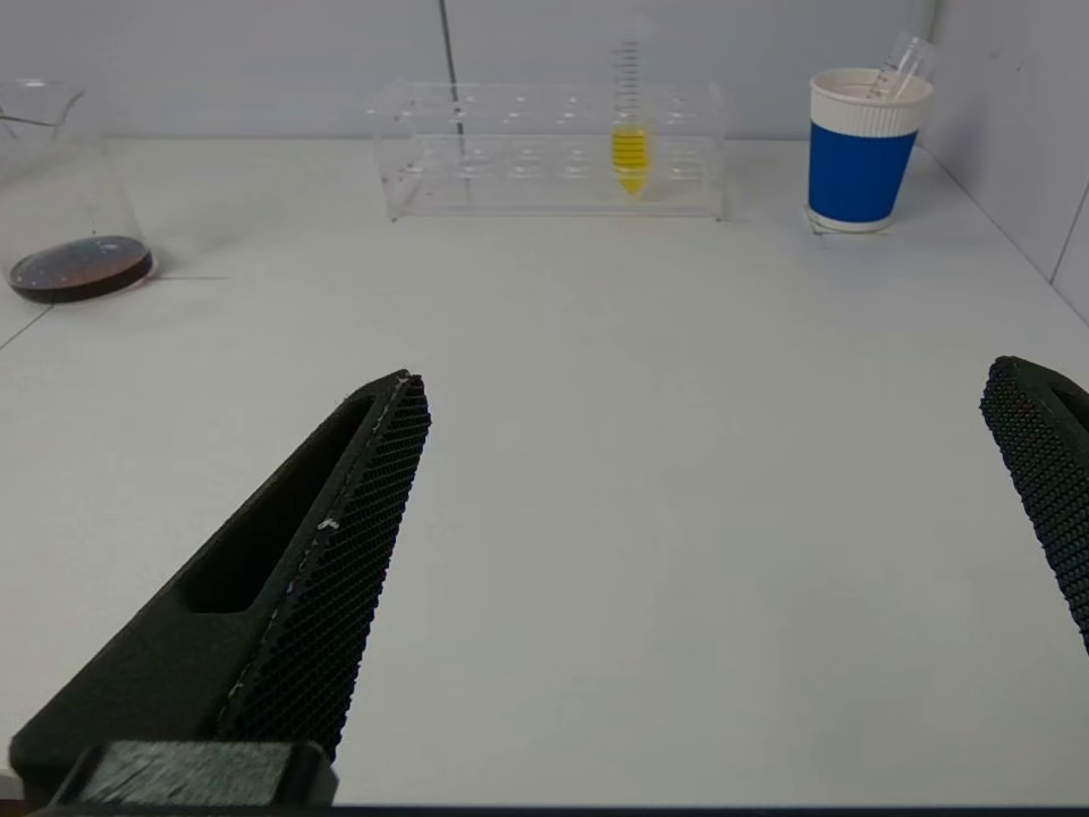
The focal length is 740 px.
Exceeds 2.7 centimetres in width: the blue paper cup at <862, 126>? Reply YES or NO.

YES

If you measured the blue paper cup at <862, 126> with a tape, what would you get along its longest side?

10.7 centimetres

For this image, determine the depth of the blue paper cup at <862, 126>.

45.6 centimetres

